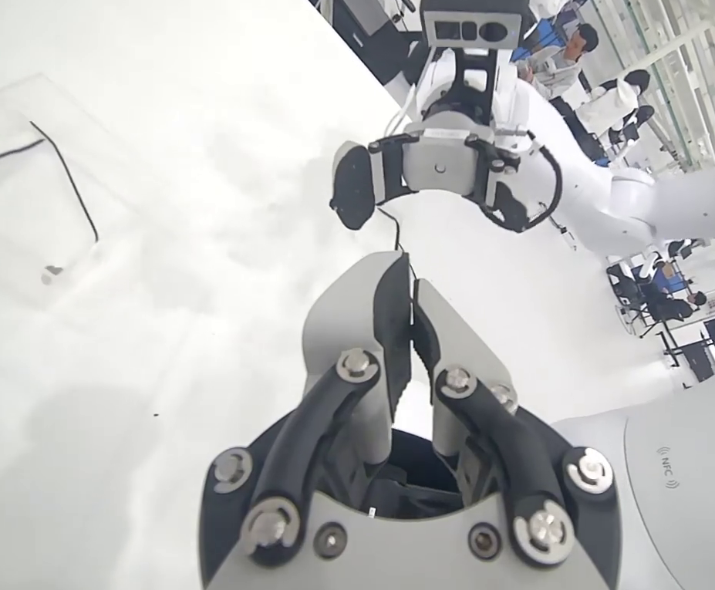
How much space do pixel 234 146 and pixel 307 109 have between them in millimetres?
146

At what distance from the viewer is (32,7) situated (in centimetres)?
26.8

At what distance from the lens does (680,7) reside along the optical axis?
3.96m

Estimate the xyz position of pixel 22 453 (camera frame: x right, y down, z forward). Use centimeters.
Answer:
(-16.0, 7.5, 18.9)

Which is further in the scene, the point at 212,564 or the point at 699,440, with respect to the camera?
the point at 699,440

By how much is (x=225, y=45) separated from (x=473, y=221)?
2.22 m

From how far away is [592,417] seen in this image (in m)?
0.42

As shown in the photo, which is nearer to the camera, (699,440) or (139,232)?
(139,232)

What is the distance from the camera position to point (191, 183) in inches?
12.15

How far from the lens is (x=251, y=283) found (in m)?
0.31

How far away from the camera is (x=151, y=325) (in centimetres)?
25.0

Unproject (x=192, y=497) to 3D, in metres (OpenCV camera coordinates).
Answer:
(-0.096, 0.119, 0.228)

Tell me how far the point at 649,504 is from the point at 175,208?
0.48m

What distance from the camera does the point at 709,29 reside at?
12.810 feet

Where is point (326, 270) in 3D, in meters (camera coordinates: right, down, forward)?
(-0.030, -0.025, 0.374)

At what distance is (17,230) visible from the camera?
0.22 meters

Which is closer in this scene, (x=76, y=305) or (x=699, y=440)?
(x=76, y=305)

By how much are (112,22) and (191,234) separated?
0.651 feet

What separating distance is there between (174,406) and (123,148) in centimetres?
18.9

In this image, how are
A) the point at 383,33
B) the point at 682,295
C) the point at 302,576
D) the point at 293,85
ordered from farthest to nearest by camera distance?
the point at 682,295, the point at 383,33, the point at 293,85, the point at 302,576

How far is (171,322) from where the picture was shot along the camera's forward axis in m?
0.26

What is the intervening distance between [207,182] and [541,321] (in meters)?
2.80

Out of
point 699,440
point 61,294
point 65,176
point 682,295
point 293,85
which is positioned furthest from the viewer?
point 682,295
